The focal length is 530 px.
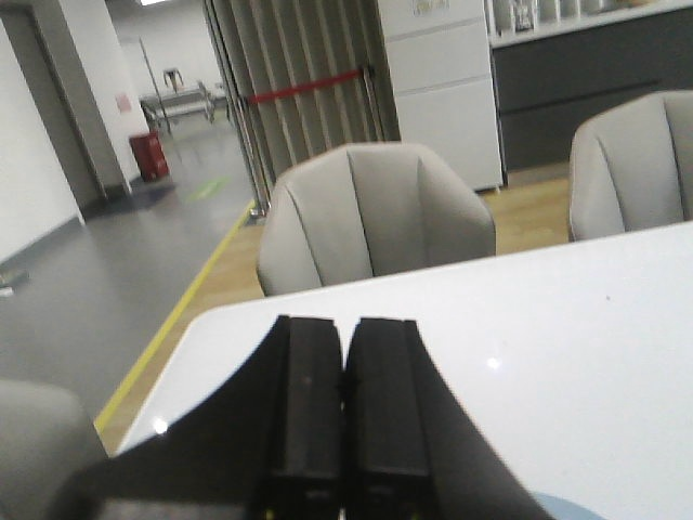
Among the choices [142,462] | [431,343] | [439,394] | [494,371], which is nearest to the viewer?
[142,462]

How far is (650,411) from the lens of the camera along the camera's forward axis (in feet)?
1.68

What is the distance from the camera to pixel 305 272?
1.09 metres

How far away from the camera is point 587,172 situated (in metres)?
0.98

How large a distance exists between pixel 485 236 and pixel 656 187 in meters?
0.33

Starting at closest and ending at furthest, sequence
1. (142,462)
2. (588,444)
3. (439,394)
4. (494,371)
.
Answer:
(142,462) < (439,394) < (588,444) < (494,371)

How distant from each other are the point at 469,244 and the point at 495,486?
40.24 inches

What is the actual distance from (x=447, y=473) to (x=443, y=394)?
0.02 meters

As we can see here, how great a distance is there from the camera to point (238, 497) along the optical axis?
6.1 cm

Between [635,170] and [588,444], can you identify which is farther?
[635,170]

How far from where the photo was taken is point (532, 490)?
0.46 meters

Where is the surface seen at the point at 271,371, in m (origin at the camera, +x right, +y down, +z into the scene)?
(-0.013, 0.023, 0.092)

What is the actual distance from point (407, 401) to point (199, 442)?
0.107 feet

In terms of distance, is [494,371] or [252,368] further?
[494,371]

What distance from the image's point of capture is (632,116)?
1.01 m

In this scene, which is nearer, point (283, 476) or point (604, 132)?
point (283, 476)

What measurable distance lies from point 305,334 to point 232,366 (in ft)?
2.21

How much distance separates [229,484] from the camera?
0.06 m

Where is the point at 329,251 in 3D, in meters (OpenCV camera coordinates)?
(-0.038, 0.034, 1.135)

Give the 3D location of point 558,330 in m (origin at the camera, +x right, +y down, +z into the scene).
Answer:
(0.260, 0.117, 0.658)

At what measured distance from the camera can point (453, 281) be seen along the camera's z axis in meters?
0.83

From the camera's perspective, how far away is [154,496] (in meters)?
0.06

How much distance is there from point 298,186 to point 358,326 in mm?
1029
